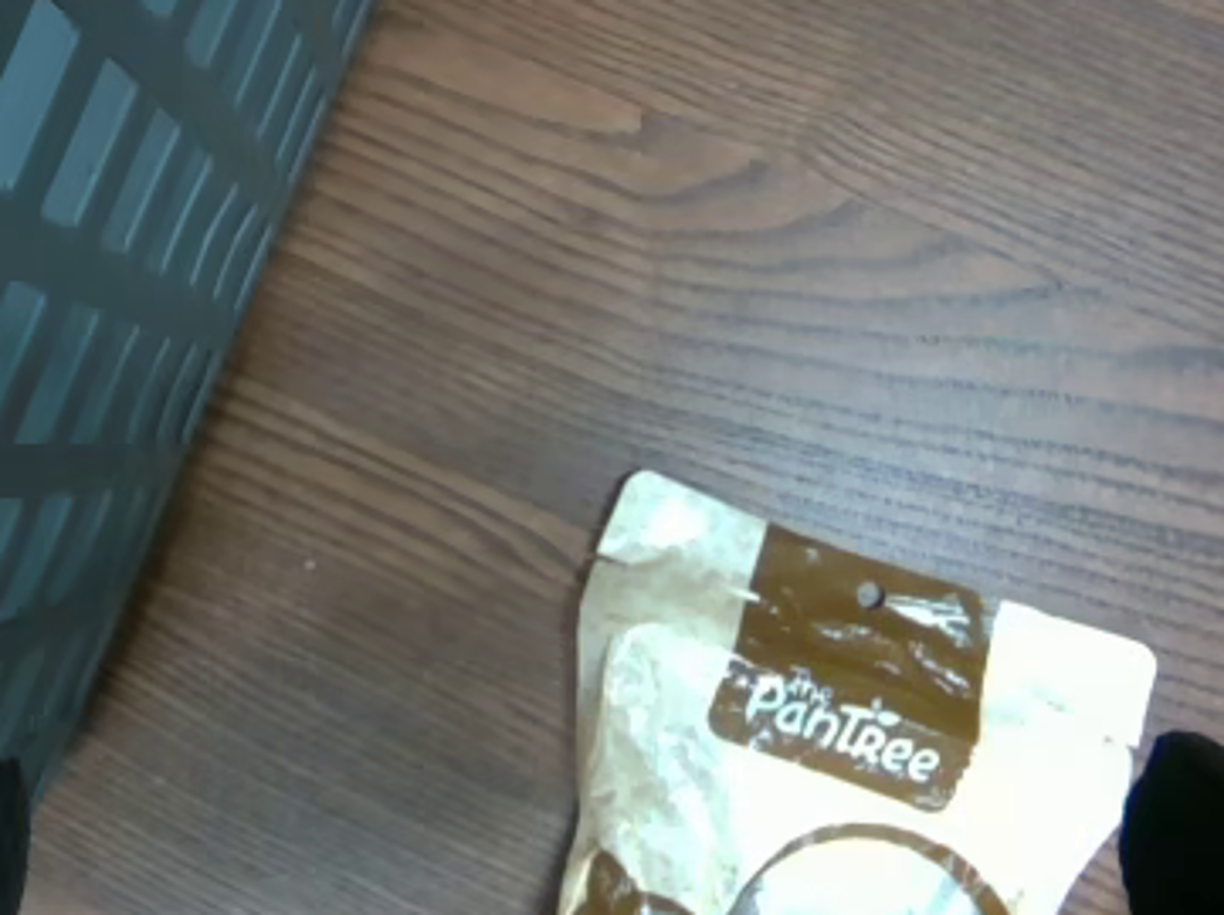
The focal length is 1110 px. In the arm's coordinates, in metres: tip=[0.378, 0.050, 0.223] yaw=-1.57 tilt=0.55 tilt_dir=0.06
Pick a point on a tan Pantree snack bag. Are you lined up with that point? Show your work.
Tan Pantree snack bag: at (859, 737)
Where the gripper would land: (560, 597)
Offset right in the image ≈ 0.082 m
Offset up in the image ≈ -0.035 m
Image right, in the arm's axes = (cos(yaw), sin(yaw)) = (cos(-1.57), sin(-1.57)) = (0.001, -1.000)
Image up, in the arm's axes = (-sin(yaw), cos(yaw)) = (1.000, 0.001)
Move = offset right × image right + offset up × image up = 0.082 × (0.001, -1.000) + (-0.035) × (1.000, 0.001) = (-0.035, -0.082) m
New position = tip + move = (0.378, 0.050) + (-0.035, -0.082) = (0.343, -0.032) m
Length of the move = √((-0.035)² + (-0.082)²) = 0.089 m
Lined up (within 0.02 m)? 0.089 ≥ 0.02, so no
